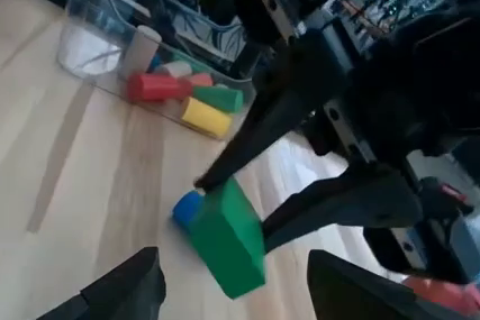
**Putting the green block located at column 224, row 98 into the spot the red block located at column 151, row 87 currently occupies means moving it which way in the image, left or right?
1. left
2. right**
1.

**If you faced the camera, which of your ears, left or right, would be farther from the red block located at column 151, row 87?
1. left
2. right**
1.

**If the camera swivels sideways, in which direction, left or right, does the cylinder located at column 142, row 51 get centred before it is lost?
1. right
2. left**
2.

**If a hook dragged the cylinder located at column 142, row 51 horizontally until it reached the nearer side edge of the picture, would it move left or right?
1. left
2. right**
1.

